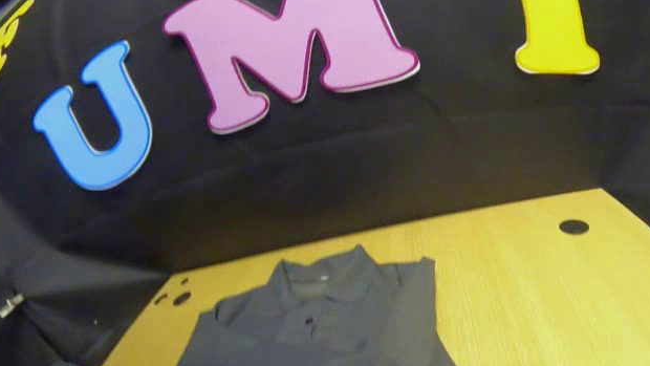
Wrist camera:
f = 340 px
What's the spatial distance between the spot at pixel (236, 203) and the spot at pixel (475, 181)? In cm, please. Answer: 46.6 cm or so.
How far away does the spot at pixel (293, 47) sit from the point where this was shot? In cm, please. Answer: Looks like 48.2 cm.
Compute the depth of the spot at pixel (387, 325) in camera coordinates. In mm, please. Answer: Estimated at 369 mm.
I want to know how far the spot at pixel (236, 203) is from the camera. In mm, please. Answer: Its depth is about 662 mm.
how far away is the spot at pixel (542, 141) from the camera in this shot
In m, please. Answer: Estimated at 0.521 m.
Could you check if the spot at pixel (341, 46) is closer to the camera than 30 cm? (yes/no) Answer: no
